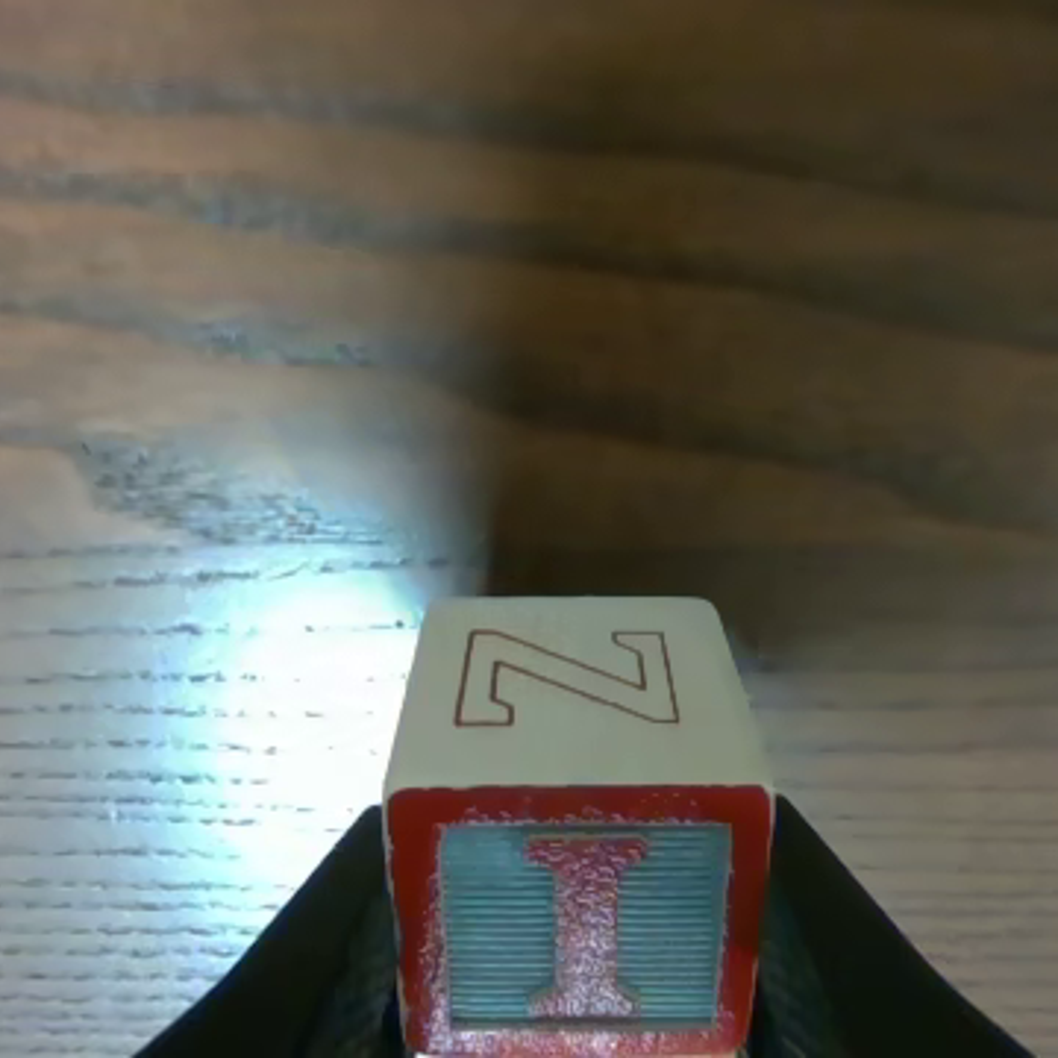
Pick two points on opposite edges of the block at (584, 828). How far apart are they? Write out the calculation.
True span: about 3.0 cm
Edges: (386, 828), (771, 828)
Span in pixels = 771 - 386 = 385 px
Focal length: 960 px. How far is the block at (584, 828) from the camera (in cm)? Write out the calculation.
Distance = focal length * true span / span in pixels = 960 * 3.0 / 385 = 7.5 cm
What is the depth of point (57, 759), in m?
0.120
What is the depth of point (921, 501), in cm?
10.8
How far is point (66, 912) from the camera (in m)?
0.127
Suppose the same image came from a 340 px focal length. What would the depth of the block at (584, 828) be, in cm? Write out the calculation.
Distance = focal length * true span / span in pixels = 340 * 3.0 / 385 = 2.6 cm
